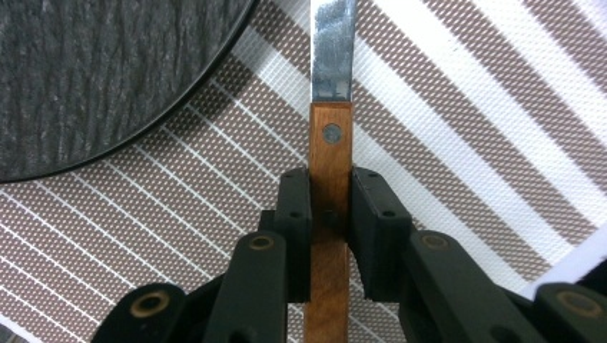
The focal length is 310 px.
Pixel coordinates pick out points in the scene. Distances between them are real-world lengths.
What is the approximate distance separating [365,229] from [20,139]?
4.57 inches

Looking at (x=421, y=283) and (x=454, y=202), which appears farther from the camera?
(x=454, y=202)

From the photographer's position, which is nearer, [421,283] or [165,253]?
[421,283]

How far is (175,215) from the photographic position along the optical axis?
130 millimetres

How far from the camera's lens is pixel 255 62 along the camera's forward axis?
0.115 metres

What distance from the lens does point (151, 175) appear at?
0.413ft

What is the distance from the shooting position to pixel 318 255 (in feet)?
0.312

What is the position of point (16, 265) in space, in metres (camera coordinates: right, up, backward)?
(-0.126, -0.041, -0.136)

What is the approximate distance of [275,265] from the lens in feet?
0.200

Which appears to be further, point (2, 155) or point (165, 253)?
point (165, 253)

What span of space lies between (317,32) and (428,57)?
0.155 feet

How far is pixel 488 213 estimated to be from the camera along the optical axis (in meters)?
0.128

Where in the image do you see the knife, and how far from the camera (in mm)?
(329, 153), 92 mm

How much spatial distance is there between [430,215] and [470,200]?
1.7cm

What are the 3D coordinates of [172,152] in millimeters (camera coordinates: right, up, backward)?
(-52, 8, -124)

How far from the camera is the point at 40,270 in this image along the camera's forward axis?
13.6 centimetres

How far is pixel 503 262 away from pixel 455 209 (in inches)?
1.32

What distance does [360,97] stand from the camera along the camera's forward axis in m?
0.117
